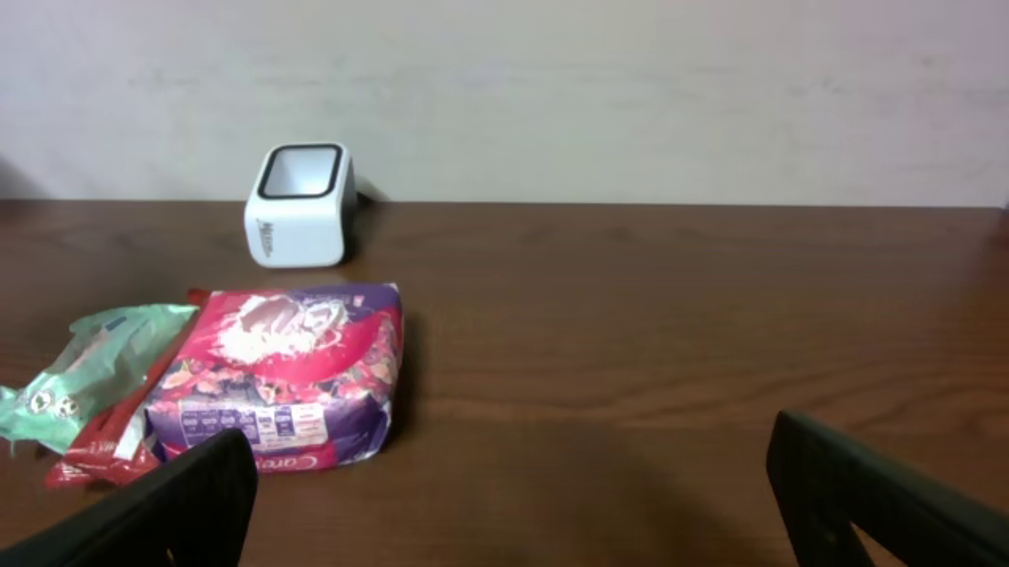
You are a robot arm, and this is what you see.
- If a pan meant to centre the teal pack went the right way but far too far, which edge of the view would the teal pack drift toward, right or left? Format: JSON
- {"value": "right"}
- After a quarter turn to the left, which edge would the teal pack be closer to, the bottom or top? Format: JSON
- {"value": "bottom"}
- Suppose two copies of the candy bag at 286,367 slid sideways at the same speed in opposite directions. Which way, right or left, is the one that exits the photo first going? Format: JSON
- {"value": "left"}
